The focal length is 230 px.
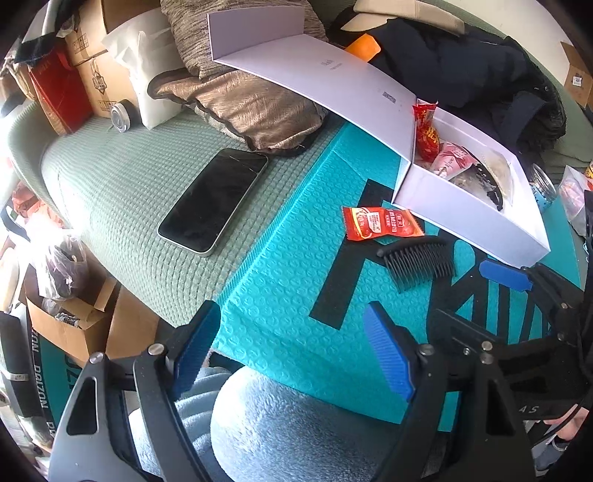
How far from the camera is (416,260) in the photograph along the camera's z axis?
0.192 metres

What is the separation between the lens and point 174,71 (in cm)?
25.0

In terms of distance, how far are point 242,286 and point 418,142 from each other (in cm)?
28.4

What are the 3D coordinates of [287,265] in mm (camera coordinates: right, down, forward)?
(-4, 20, 181)

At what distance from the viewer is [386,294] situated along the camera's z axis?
0.176 meters

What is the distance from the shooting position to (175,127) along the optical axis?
31.2 cm

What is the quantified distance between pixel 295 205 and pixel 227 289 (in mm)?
102

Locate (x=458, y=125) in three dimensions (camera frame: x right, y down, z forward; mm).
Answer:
(281, -196, 276)

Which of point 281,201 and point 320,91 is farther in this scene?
point 281,201

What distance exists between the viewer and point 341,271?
0.185m

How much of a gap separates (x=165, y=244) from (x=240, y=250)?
0.080 m

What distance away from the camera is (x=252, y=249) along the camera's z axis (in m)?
0.187

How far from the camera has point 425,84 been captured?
0.827 feet

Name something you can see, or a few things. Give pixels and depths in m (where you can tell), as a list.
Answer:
- can (543, 184)
- white box (482, 219): 0.177 m
- snack bags (450, 163): 0.227 m

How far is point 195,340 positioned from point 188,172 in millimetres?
231

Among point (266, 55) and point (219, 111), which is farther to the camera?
point (219, 111)

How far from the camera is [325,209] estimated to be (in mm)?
219

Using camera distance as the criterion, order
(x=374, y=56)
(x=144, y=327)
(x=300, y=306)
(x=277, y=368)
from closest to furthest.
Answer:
(x=277, y=368) → (x=300, y=306) → (x=374, y=56) → (x=144, y=327)
